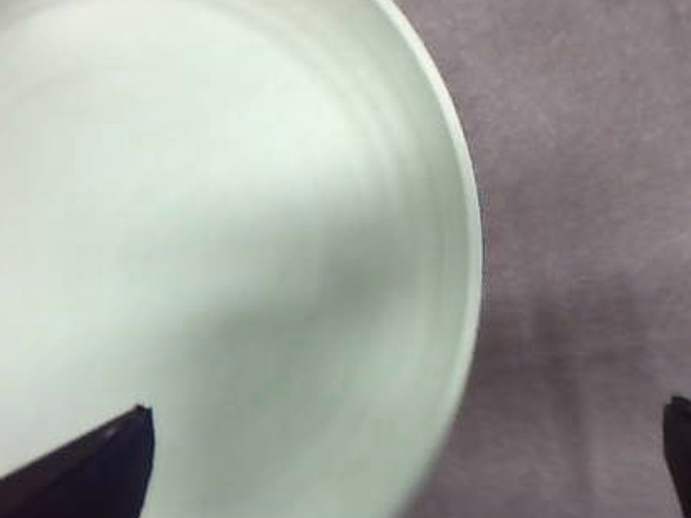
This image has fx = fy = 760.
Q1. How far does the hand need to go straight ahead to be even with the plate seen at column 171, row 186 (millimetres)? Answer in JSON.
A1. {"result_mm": 99}

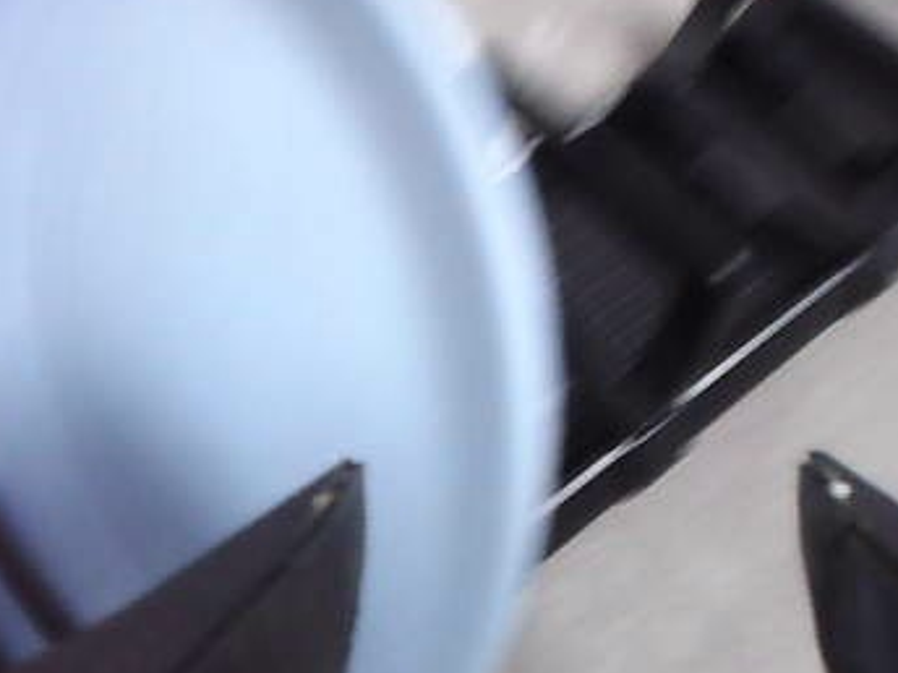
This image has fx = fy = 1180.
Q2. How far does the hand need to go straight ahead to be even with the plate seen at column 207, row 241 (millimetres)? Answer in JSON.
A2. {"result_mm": 113}

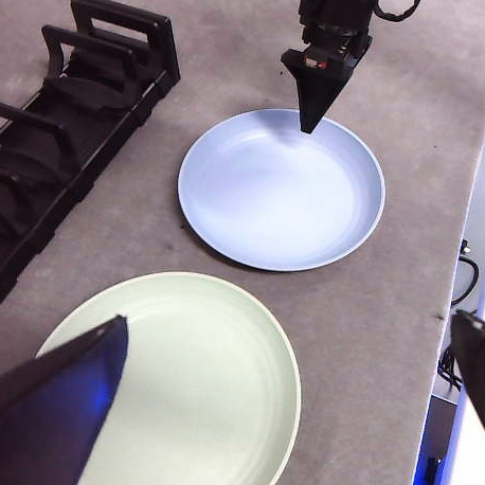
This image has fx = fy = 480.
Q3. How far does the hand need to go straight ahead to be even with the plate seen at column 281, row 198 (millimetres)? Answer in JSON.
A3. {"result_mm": 346}

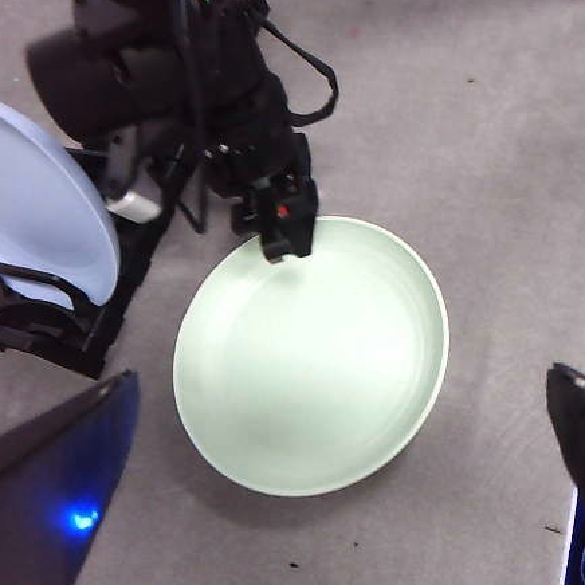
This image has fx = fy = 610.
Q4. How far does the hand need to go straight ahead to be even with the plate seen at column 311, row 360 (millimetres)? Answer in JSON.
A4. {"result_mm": 272}

